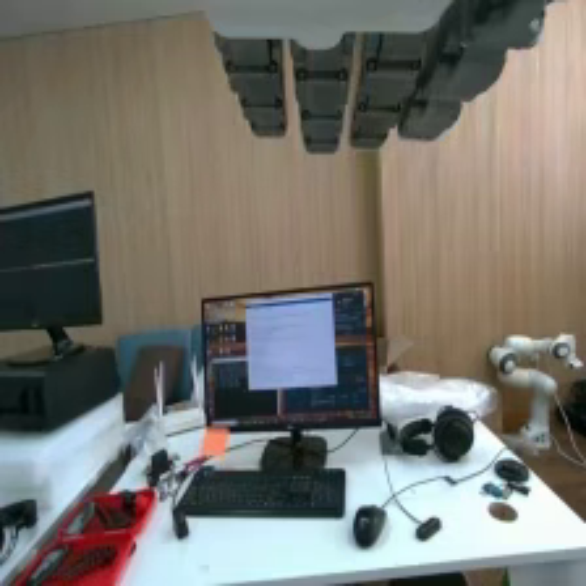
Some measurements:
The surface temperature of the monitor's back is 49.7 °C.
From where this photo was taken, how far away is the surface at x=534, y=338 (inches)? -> 102.9
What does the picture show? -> A white desk with a monitor, keyboard, mouse and headphones stands before a wood-panelled wall, with a white robot arm to the right and dark gripper fingers at the top.
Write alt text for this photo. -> A cluttered white computer desk seen from beneath a robot gripper's dark fingers.
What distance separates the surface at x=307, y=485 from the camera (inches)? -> 37.8
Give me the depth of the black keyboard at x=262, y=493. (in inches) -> 37.3
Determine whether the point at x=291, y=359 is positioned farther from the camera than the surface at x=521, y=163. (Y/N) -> N
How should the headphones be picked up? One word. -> Gently
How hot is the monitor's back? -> 49.7 °C
